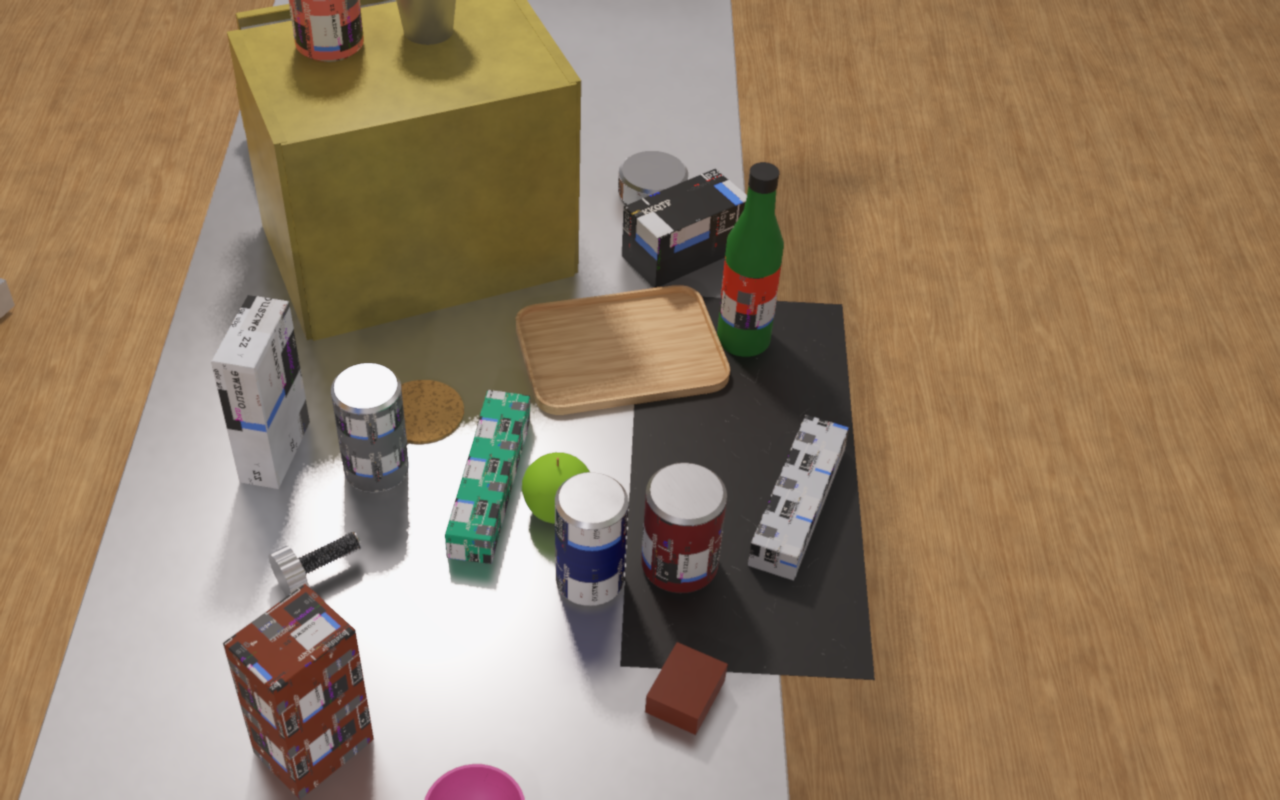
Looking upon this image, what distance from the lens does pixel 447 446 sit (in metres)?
1.53

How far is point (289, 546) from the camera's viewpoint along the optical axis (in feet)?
4.51

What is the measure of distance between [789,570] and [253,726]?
510 mm

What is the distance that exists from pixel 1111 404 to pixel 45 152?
2086mm

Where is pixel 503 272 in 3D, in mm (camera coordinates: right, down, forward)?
(-153, -143, 1669)

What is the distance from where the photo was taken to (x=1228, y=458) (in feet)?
8.21

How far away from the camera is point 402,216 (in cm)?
155.6

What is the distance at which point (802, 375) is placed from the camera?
162.0cm

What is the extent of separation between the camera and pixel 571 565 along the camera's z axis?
1.35 m

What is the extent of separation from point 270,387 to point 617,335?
0.41 m

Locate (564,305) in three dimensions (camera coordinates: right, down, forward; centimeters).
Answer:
(-8.5, -10.6, 167.1)

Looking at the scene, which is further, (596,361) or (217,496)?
(596,361)

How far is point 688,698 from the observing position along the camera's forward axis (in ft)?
4.27

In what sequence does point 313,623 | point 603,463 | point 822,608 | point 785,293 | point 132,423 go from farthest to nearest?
point 785,293 → point 132,423 → point 603,463 → point 822,608 → point 313,623

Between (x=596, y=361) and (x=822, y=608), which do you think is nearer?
(x=822, y=608)

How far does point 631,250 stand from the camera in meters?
1.72

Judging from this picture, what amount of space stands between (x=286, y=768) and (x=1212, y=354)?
200.3 cm

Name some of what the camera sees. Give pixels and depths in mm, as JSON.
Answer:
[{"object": "bolt", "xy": [301, 566], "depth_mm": 1363}]
